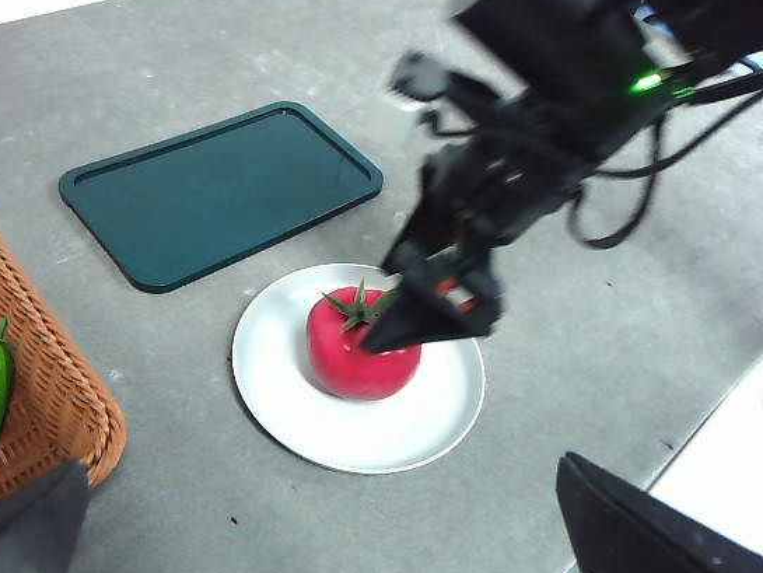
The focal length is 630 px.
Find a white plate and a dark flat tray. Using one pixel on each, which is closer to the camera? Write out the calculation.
White plate: pixel (287, 391), depth ~ 45.9 cm
Dark flat tray: pixel (217, 188), depth ~ 58.4 cm
Comparison: 45.9 < 58.4
Closer to the camera: white plate
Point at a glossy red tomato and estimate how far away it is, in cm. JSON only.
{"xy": [356, 350], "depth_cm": 43.4}
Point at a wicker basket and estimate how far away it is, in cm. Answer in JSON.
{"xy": [35, 391], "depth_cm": 40.3}
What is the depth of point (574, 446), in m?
0.464
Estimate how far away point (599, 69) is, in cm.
29.3
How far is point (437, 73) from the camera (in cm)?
34.4
